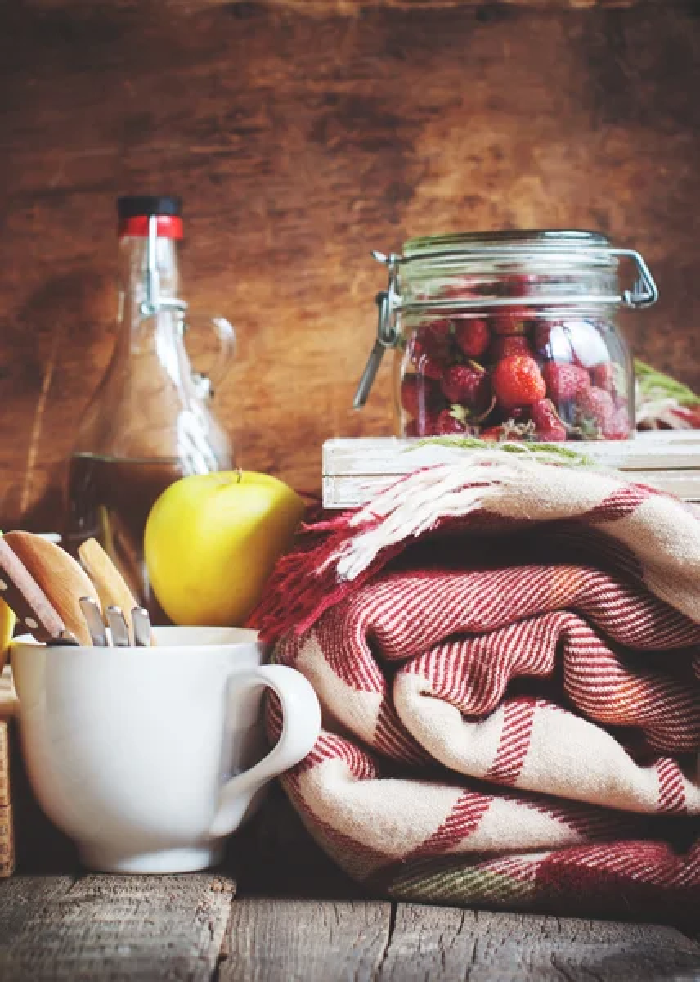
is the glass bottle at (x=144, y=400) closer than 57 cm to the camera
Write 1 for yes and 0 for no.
0

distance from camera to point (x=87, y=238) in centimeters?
110.3 cm

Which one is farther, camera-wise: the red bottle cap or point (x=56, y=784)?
the red bottle cap

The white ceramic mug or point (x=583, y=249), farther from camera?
point (x=583, y=249)

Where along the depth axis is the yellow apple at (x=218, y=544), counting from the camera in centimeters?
90.2 cm

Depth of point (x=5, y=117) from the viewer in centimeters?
109.7 cm

